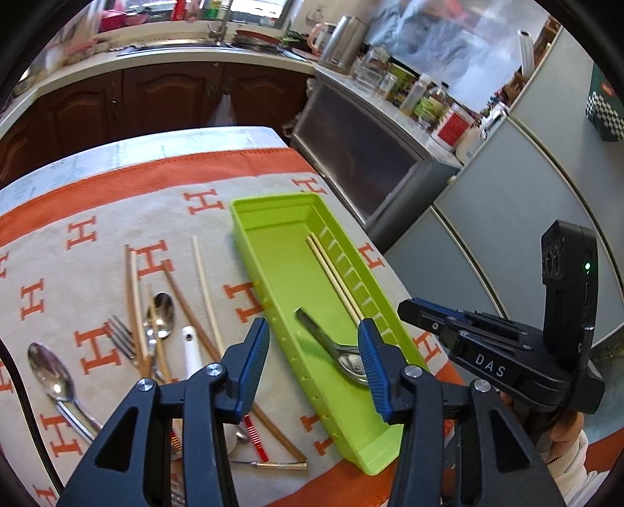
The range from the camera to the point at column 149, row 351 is 160 mm.
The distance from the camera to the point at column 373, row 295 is 256 mm.
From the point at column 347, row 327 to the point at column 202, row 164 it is 318 mm.
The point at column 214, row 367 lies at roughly 75 mm from the camera.
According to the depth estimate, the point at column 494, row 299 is 464 mm from the camera.
